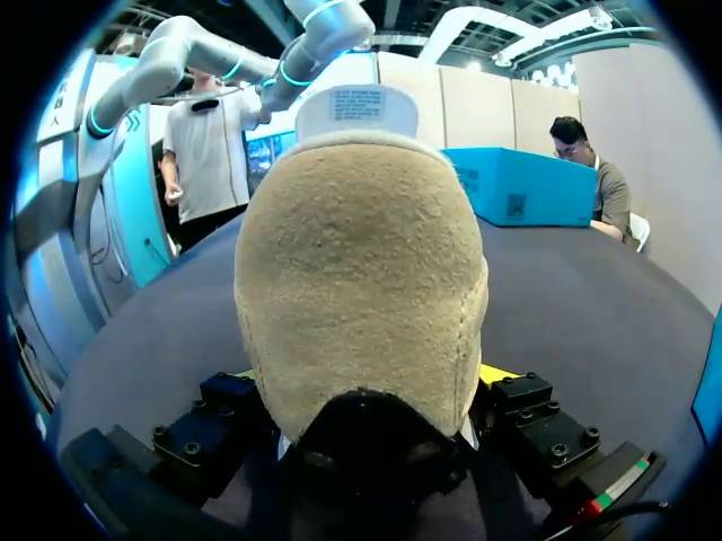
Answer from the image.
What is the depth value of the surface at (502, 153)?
315 mm.
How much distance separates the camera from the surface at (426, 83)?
1592 mm.
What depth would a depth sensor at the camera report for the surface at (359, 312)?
55 mm.
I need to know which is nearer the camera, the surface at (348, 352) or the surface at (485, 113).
The surface at (348, 352).
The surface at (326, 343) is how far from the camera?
55 mm.
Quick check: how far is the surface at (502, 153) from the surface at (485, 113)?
2201 mm.
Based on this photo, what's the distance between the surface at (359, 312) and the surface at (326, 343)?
11 mm.
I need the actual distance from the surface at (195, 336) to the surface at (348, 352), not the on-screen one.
200 mm.
